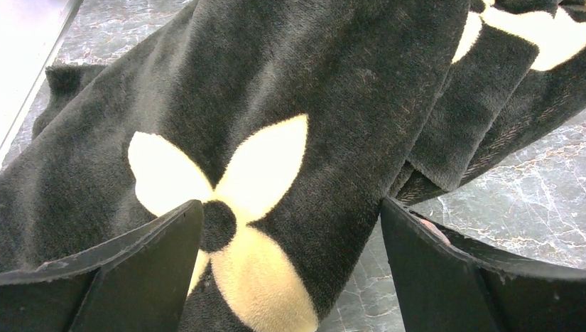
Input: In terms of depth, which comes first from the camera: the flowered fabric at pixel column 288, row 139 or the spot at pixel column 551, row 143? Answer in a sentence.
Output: Comparing the flowered fabric at pixel column 288, row 139 and the spot at pixel column 551, row 143, the smaller distance from the camera belongs to the flowered fabric at pixel column 288, row 139.
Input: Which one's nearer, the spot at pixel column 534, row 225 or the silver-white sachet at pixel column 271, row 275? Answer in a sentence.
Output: I can't tell, because I don't see any silver-white sachet.
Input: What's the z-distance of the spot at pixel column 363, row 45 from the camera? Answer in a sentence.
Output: Judging by eye, the spot at pixel column 363, row 45 is 6 in from the camera.
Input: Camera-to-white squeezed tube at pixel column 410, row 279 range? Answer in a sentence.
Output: I'd need a view that shows the white squeezed tube, and this one doesn't.
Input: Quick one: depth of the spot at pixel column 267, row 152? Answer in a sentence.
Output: From the viewpoint of this photo, the spot at pixel column 267, row 152 is 6 in away.
